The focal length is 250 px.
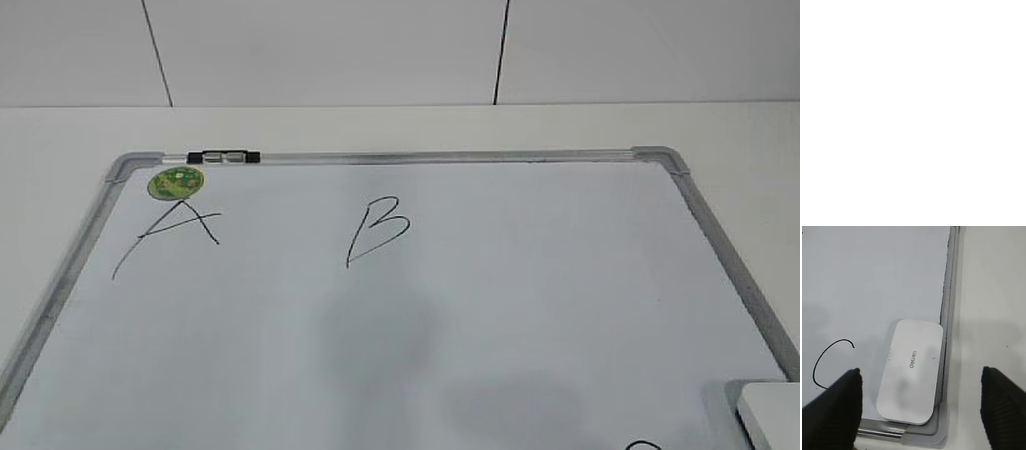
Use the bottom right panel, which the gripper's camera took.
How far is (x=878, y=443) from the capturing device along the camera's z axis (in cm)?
29.0

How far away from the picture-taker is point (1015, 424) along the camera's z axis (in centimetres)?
8.3

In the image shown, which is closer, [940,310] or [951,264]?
[940,310]

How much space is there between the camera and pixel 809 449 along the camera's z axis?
68mm

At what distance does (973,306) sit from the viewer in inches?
15.69

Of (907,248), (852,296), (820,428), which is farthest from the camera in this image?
(907,248)

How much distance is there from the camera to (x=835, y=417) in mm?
88

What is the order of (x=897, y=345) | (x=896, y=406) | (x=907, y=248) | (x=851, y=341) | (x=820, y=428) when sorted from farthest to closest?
(x=907, y=248) > (x=851, y=341) > (x=897, y=345) > (x=896, y=406) > (x=820, y=428)

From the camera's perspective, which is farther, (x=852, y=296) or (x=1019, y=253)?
(x=1019, y=253)

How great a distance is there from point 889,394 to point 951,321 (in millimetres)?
152

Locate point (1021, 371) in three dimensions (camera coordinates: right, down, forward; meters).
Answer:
(0.143, 0.044, 0.337)

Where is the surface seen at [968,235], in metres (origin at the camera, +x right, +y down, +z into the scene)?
(0.108, -0.204, 0.500)

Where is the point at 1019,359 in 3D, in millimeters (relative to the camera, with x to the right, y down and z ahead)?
(145, 29, 347)

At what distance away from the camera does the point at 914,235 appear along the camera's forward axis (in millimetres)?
486

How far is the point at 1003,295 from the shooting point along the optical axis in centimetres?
41.2

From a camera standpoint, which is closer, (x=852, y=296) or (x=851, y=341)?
(x=851, y=341)

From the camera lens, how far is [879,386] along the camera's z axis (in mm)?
316

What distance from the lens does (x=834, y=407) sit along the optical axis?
0.087 m

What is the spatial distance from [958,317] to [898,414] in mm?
180

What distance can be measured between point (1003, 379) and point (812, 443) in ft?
0.237

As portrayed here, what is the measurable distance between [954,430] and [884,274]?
0.265 meters

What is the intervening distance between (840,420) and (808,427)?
1.9 centimetres

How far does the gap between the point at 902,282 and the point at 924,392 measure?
20.2cm
